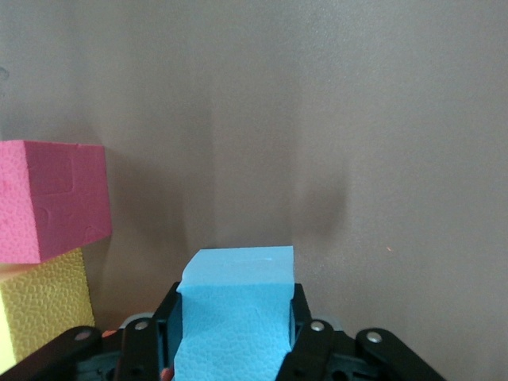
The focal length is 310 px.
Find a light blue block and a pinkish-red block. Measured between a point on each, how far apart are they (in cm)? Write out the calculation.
Light blue block: pixel (236, 291), depth ≈ 14.1 cm
Pinkish-red block: pixel (53, 182), depth ≈ 15.7 cm
Offset across the image ≈ 10.8 cm
Depth offset = 15.7 - 14.1 = 1.6 cm
Distance = √(offset across the image² + depth offset²) = √(10.8² + 1.6²) = 10.9 cm
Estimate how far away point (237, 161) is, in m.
0.190
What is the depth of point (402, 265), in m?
0.186
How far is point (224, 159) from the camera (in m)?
0.190
